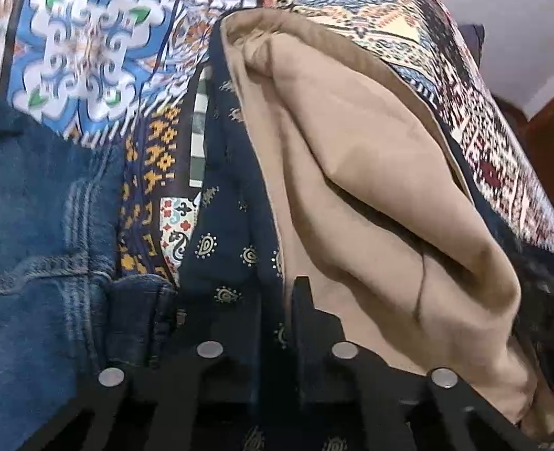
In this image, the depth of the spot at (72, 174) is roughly 16.6 centimetres.
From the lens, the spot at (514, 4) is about 87.6 centimetres away.
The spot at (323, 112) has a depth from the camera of 14.4 centimetres.
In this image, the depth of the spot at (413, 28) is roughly 23.5 centimetres.
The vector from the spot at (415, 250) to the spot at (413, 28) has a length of 22.9 centimetres.
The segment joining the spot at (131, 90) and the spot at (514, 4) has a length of 160.3 centimetres.
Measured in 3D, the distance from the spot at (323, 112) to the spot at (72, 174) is 15.1 centimetres.
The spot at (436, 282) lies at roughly 11.6 centimetres from the camera.
